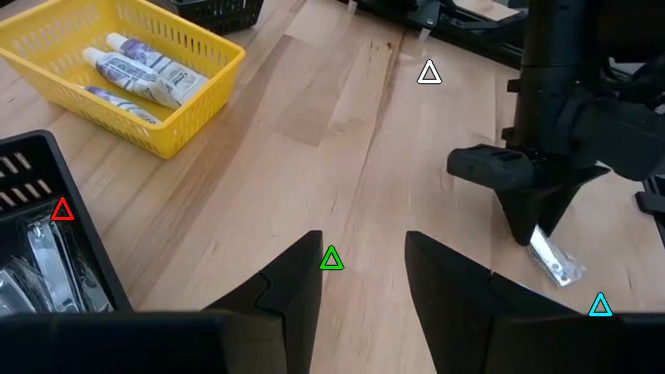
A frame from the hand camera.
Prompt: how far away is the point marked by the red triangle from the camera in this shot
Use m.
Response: approximately 0.233 meters

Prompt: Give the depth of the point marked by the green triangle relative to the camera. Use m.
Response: approximately 0.266 meters

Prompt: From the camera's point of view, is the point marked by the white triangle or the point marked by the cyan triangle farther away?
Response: the point marked by the white triangle

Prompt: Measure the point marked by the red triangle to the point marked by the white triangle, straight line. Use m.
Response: approximately 0.401 meters

